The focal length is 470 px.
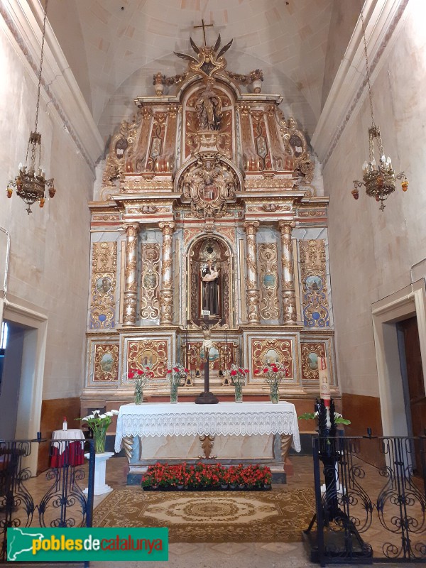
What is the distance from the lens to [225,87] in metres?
12.2

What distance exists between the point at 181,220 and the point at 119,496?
6.89 m

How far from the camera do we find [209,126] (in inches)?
464

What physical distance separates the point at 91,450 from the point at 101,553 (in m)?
1.20

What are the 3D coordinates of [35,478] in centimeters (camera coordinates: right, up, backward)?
(-290, -319, -767)

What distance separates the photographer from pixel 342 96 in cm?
960

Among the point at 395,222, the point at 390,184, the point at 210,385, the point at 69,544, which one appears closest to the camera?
the point at 69,544

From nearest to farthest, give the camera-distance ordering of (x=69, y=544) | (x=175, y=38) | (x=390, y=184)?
(x=69, y=544) < (x=390, y=184) < (x=175, y=38)

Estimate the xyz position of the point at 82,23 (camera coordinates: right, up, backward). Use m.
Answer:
(-3.03, 6.03, -10.84)

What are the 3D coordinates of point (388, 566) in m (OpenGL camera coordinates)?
(1.49, -2.40, -3.98)

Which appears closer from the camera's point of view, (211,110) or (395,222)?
(395,222)

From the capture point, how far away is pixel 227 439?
7.32 m

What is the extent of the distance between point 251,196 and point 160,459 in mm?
6384

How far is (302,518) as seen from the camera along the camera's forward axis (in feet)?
17.5

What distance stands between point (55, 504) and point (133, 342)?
15.9ft

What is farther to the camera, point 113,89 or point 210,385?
point 113,89

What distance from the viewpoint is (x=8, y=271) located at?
23.2ft

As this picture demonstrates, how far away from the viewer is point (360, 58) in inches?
336

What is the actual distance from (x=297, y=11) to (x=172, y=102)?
146 inches

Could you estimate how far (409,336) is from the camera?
7.83m

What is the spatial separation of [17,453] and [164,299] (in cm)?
648

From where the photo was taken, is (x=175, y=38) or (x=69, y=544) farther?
(x=175, y=38)

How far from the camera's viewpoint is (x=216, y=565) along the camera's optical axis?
4051mm
